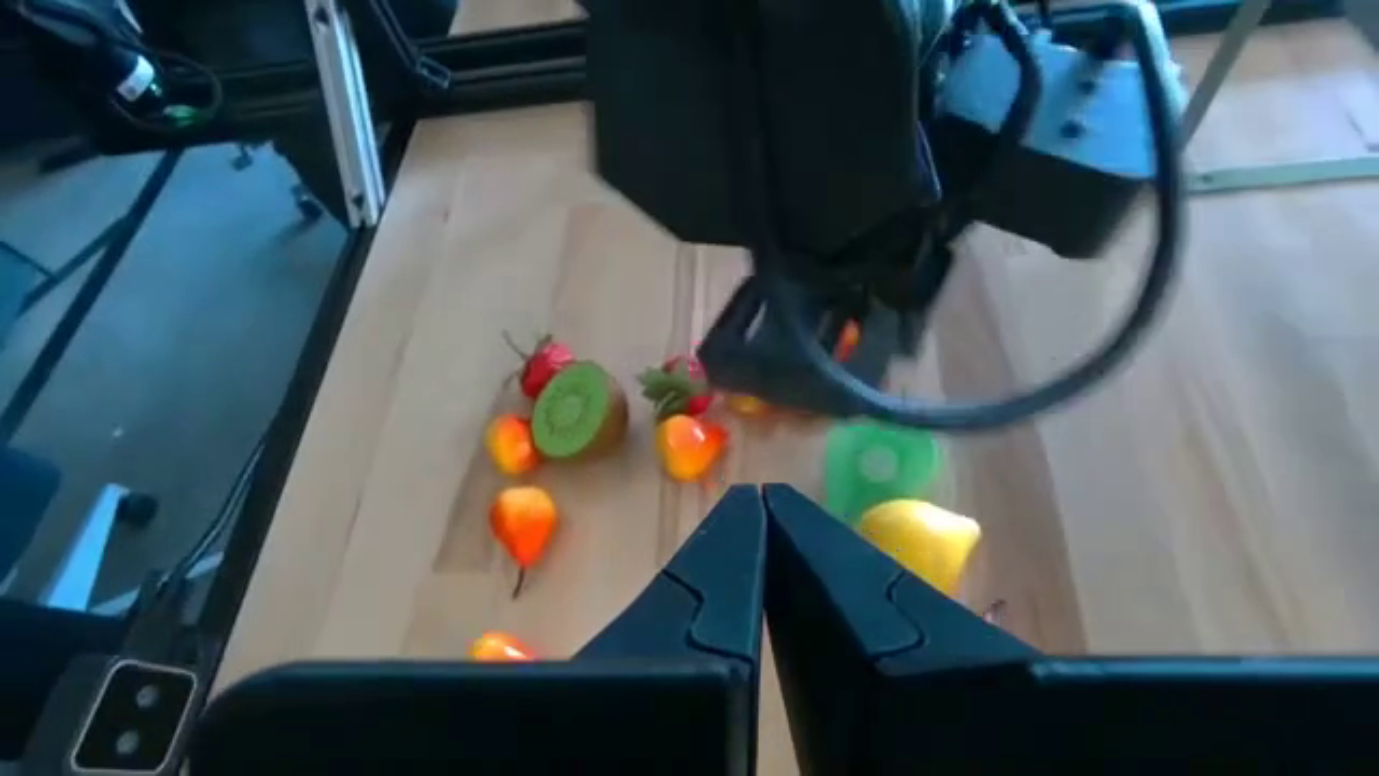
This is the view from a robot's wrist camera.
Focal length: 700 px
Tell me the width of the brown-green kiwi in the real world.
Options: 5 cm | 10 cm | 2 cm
5 cm
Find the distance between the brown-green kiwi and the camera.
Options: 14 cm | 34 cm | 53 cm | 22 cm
34 cm
